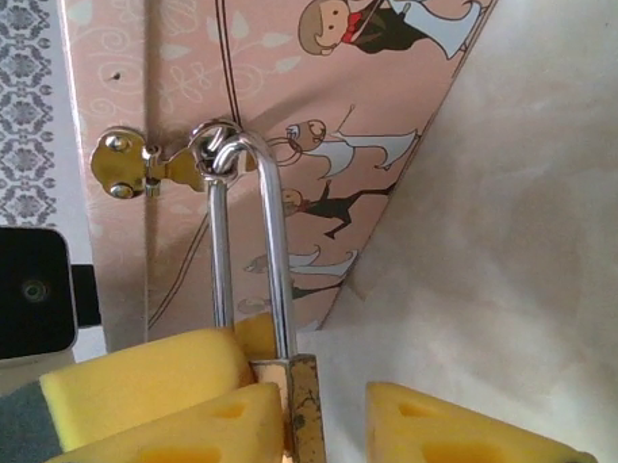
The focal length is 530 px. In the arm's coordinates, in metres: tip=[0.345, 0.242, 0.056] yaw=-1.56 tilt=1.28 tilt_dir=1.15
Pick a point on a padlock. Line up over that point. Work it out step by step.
Padlock: at (304, 432)
Where the gripper would land: (531, 378)
Gap right in the picture ≈ -0.004 m
Gap up in the picture ≈ -0.006 m
Picture right, in the arm's axes = (cos(yaw), sin(yaw)) = (cos(-1.56), sin(-1.56)) = (0.011, -1.000)
Picture up, in the arm's axes = (-sin(yaw), cos(yaw)) = (1.000, 0.011)
Move = gap right × picture right + gap up × picture up = -0.004 × (0.011, -1.000) + (-0.006) × (1.000, 0.011) = (-0.006, 0.004) m
Target = tip + move = (0.345, 0.242) + (-0.006, 0.004) = (0.339, 0.246) m
Length of the move = √((-0.006)² + 0.004²) = 0.007 m
Already lined up (within 0.02 m)? 0.007 < 0.02, so yes
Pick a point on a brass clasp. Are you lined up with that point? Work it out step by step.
Brass clasp: at (141, 165)
Where the gripper would land: (531, 378)
Gap right in the picture ≈ -0.032 m
Gap up in the picture ≈ 0.043 m
Picture right, in the arm's axes = (cos(yaw), sin(yaw)) = (cos(-1.56), sin(-1.56)) = (0.011, -1.000)
Picture up, in the arm's axes = (-sin(yaw), cos(yaw)) = (1.000, 0.011)
Move = gap right × picture right + gap up × picture up = -0.032 × (0.011, -1.000) + 0.043 × (1.000, 0.011) = (0.043, 0.032) m
Target = tip + move = (0.345, 0.242) + (0.043, 0.032) = (0.388, 0.274) m
Length of the move = √(0.043² + 0.032²) = 0.054 m
Lined up (within 0.02 m)? 0.054 ≥ 0.02, so no
